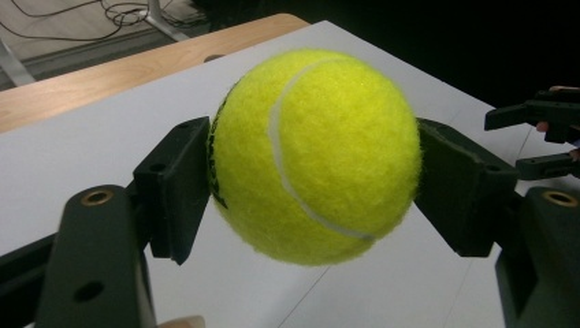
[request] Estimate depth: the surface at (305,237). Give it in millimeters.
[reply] 85
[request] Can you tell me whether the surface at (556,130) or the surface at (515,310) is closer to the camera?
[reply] surface at (515,310)
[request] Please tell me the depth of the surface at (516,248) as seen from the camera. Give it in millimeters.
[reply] 72
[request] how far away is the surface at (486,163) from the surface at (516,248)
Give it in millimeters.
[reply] 22
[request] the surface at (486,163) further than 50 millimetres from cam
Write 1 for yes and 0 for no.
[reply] 1
